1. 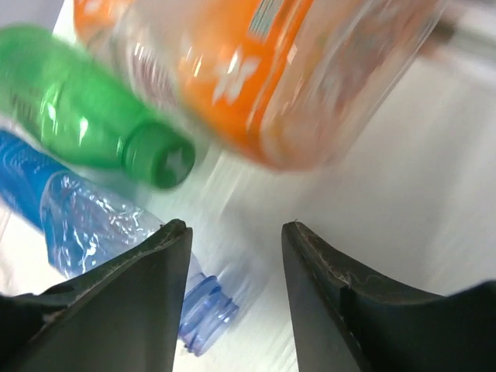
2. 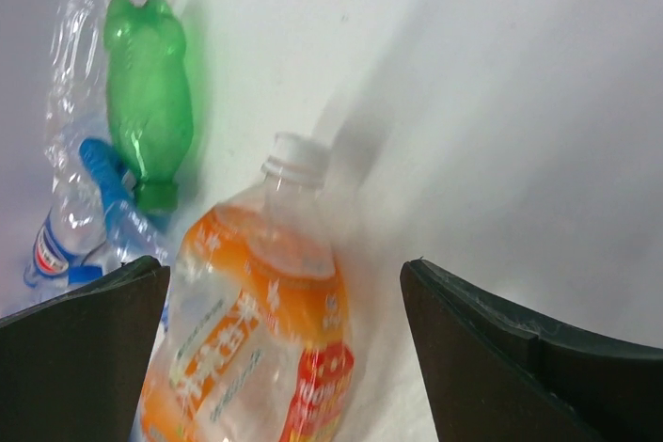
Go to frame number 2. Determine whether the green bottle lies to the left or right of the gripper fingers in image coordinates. left
